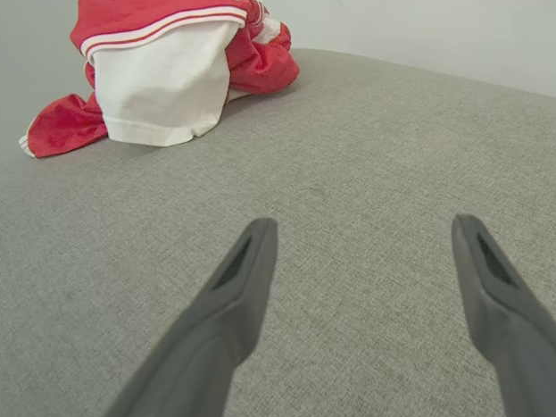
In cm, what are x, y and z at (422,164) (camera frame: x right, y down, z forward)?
(9.6, -3.0, 28.0)

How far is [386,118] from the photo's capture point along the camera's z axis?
1.134ft

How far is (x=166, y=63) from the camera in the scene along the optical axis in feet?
1.234

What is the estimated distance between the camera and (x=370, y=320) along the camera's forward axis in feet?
0.650

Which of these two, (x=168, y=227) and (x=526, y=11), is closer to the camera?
(x=168, y=227)

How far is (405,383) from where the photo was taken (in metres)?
0.171

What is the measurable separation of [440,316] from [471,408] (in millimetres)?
43

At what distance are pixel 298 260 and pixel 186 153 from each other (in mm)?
171

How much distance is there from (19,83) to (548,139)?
106.4 cm

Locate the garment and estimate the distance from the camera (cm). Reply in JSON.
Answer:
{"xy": [165, 61], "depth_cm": 37.7}

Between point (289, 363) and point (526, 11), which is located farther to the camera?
point (526, 11)

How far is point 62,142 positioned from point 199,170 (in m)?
0.178

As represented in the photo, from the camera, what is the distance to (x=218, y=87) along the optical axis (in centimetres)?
39.3

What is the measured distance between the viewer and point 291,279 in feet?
0.763

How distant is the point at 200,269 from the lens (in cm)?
26.2

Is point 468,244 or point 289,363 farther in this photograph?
point 289,363

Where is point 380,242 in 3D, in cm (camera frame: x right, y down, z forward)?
(5.6, 1.8, 23.3)

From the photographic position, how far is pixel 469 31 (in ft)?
1.886
